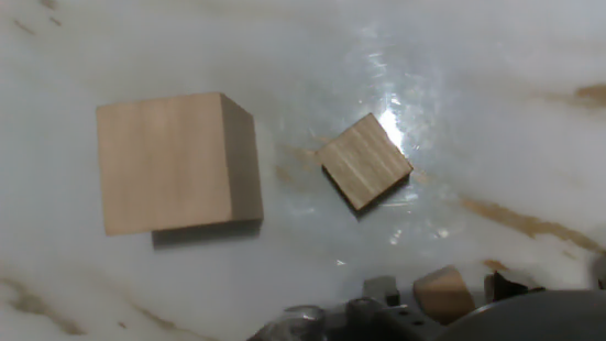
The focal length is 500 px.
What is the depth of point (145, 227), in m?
0.188
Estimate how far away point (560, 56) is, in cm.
23.5
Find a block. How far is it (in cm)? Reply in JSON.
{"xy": [177, 143], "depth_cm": 18.9}
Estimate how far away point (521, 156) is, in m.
0.231
